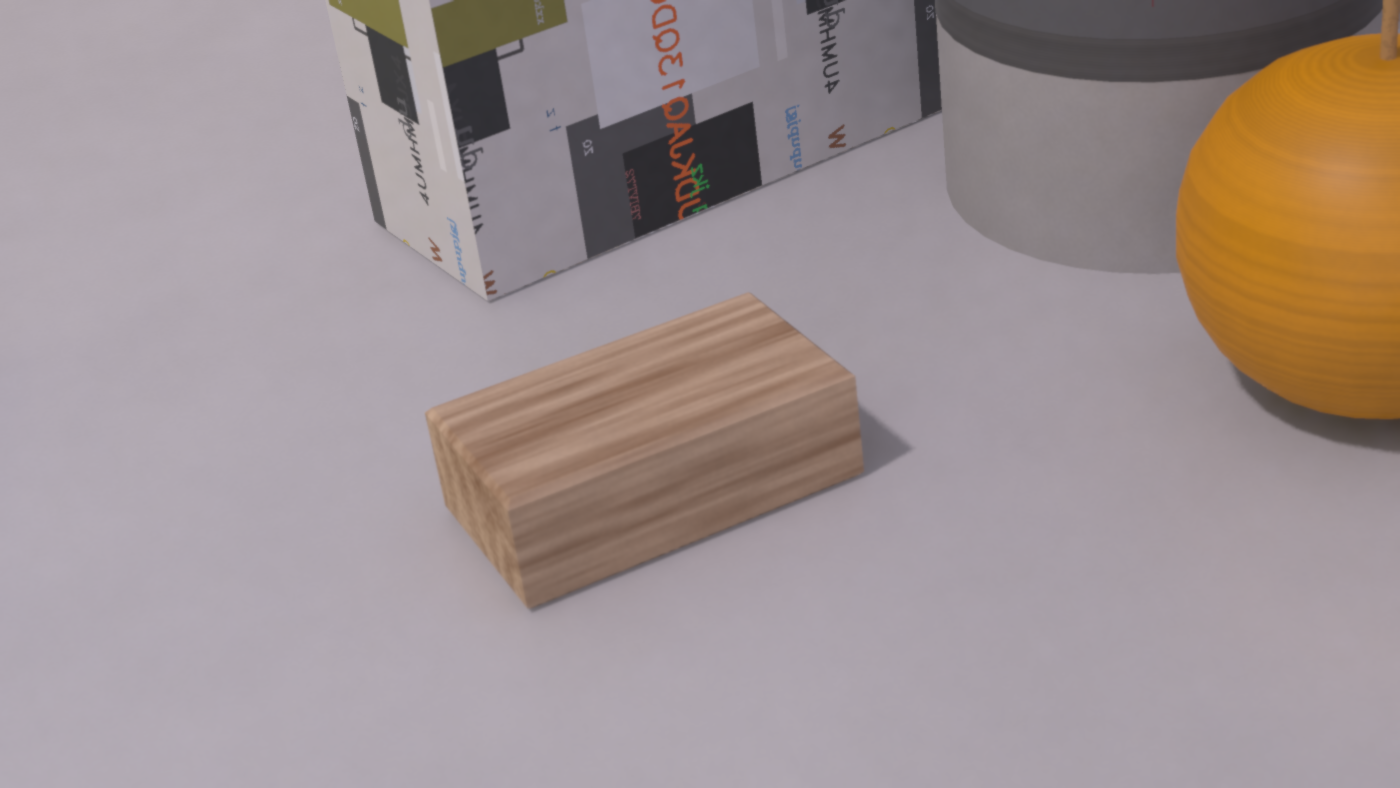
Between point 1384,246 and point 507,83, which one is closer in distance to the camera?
point 1384,246

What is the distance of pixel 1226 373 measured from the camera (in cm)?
37.1

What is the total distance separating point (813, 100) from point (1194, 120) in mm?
95

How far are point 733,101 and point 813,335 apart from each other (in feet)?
0.219

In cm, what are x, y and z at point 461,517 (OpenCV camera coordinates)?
(-4.0, 2.1, 35.4)

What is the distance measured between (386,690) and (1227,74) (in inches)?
7.35

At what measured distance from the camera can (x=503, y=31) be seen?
402 mm

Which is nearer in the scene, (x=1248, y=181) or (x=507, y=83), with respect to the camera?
(x=1248, y=181)

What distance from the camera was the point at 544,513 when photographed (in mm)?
328

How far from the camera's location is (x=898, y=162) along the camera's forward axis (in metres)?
0.457

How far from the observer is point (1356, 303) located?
12.64 inches

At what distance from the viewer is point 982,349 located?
15.26 inches

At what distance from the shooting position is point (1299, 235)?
323 mm

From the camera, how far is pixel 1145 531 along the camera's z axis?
1.099 ft

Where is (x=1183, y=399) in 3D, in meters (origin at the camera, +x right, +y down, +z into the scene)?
(0.084, 0.001, 0.366)

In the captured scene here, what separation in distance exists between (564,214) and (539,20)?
42 mm

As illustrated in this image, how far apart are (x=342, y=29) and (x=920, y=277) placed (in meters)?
0.129

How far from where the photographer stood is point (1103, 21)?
379 mm

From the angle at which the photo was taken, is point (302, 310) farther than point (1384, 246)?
Yes

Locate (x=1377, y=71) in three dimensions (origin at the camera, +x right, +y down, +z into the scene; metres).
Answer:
(0.106, -0.050, 0.329)

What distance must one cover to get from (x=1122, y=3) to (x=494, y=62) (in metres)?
0.118
